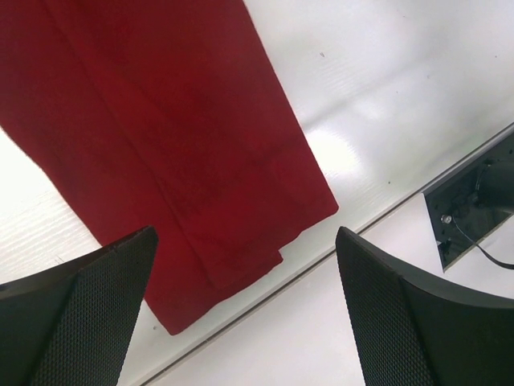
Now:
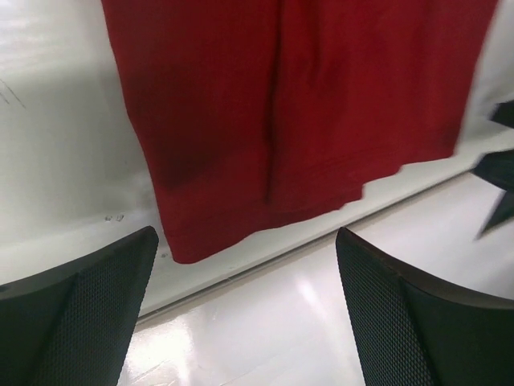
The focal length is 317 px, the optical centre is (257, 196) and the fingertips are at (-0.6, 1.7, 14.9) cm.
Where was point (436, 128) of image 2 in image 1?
[310, 201]
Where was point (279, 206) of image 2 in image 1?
[220, 283]
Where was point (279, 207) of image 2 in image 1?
[220, 284]
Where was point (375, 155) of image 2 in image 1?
[271, 233]
